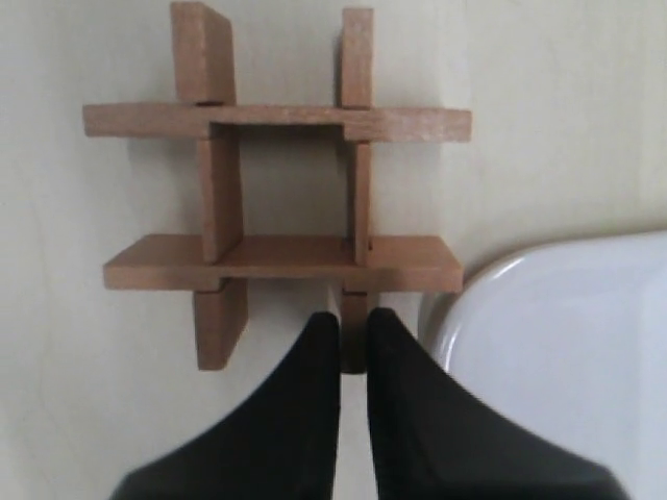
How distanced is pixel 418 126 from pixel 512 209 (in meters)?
0.04

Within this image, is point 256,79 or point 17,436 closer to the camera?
point 256,79

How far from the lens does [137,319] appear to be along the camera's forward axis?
0.448 feet

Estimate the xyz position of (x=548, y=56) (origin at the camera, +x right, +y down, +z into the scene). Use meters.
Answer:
(0.051, -0.041, 0.122)

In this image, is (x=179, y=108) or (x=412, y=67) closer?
(x=179, y=108)

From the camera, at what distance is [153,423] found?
0.473ft

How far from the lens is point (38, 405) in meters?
0.14

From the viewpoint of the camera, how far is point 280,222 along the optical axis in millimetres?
130

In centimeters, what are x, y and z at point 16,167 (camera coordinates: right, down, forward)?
(-7.7, -1.5, 12.6)

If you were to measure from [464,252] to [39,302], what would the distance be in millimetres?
111

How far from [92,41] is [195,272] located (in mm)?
60

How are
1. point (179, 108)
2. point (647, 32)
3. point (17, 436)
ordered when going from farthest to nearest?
1. point (17, 436)
2. point (647, 32)
3. point (179, 108)

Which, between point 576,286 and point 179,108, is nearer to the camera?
point 179,108

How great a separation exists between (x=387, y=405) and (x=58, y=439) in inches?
4.28

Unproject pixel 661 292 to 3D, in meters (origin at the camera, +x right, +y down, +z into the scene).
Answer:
(0.085, 0.016, 0.134)

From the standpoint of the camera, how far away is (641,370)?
0.457 ft

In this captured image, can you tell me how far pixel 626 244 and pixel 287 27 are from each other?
9.9 cm

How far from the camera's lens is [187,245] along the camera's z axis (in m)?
0.12

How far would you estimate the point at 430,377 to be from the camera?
8.4 cm

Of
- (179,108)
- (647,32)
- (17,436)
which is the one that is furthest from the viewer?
(17,436)

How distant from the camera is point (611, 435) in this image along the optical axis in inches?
5.67

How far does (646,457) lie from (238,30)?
6.24 inches

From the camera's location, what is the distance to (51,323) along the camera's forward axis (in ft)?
0.45
